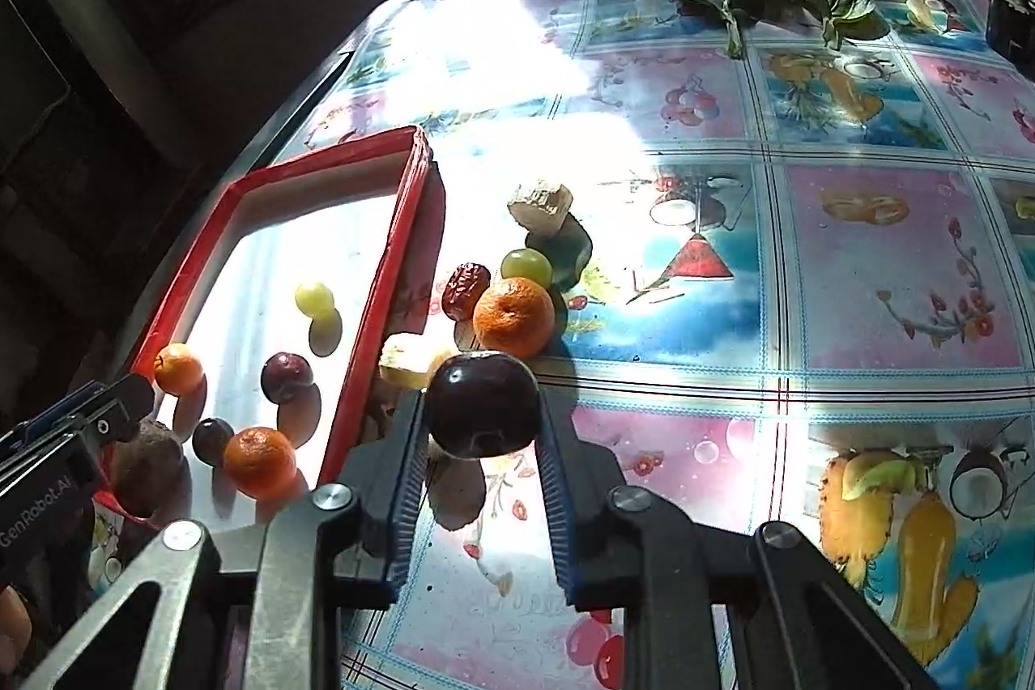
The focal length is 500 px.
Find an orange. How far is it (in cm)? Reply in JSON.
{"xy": [513, 314], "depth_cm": 20.8}
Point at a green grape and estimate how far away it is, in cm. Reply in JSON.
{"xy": [530, 263], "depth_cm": 23.6}
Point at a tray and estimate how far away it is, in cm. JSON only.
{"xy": [328, 216], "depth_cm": 35.7}
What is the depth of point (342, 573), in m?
0.063
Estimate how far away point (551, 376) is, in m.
0.216
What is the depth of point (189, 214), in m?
1.354
